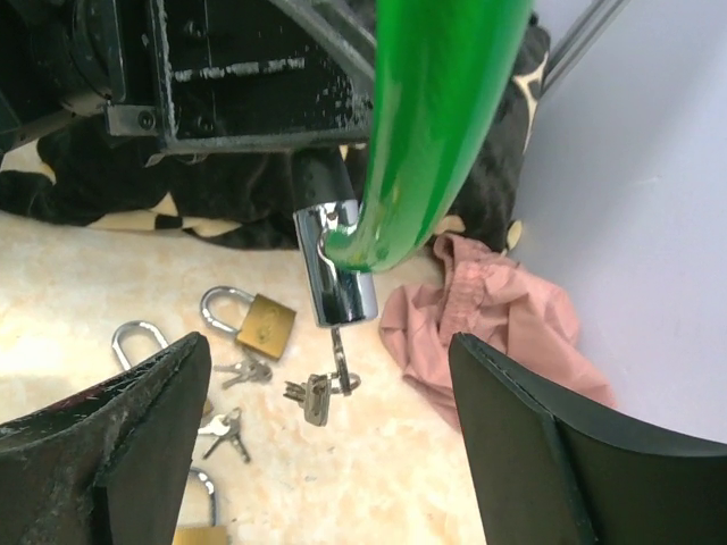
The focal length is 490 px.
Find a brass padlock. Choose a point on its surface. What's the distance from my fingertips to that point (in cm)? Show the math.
Where the fingertips would meet: pixel (333, 344), depth ≈ 14.9 cm
Brass padlock: pixel (264, 332), depth ≈ 52.0 cm
Ahead = object depth - fingertip depth = 52.0 - 14.9 = 37.1 cm
Right of the fingertips ≈ -8.4 cm
Down from the fingertips ≈ 3.9 cm
Straight-line distance = √(ahead² + right² + down²) = √(37.1² + (-8.4)² + 3.9²) = 38.2 cm
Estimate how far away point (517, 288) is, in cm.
56.3
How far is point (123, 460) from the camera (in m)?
0.088
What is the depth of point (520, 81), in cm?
64.0
